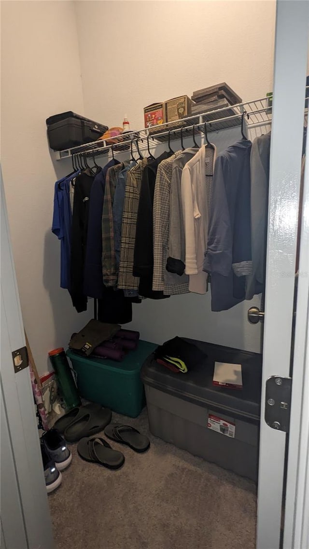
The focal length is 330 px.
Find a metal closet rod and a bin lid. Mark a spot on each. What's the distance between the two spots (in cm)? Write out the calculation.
Metal closet rod: at (171, 131), depth: about 162.2 cm
Bin lid: at (203, 381), depth: about 156.9 cm
Difference across the image: about 121.1 cm
Depth difference = 162.2 - 156.9 = 5.3 cm
Straight-line distance = sqrt(difference across the image^2 + depth difference^2) = sqrt(121.1^2 + 5.3^2) = 121.2 cm
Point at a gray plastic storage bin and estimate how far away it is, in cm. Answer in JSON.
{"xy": [206, 400], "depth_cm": 151.0}
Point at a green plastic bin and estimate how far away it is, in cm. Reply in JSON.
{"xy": [114, 379], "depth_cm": 190.4}
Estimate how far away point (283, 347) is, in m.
0.677
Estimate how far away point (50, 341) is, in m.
2.076
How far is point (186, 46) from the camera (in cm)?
179.5
